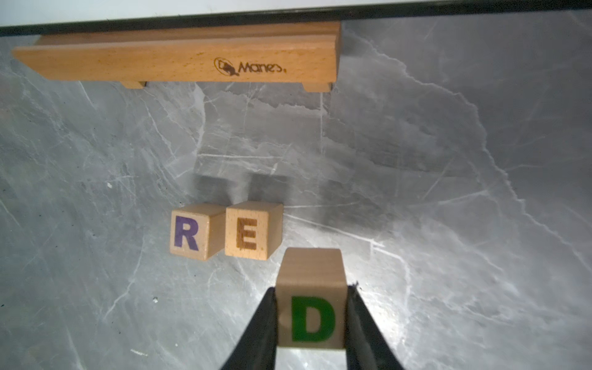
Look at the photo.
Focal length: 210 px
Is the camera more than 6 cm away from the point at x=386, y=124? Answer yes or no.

Yes.

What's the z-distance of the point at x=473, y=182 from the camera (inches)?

5.3 in.

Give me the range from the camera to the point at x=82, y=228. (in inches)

7.6 in.

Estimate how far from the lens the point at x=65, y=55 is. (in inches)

4.6 in.

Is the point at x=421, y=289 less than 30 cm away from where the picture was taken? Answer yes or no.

Yes.

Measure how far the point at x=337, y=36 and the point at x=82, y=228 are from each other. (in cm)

26.5 cm.

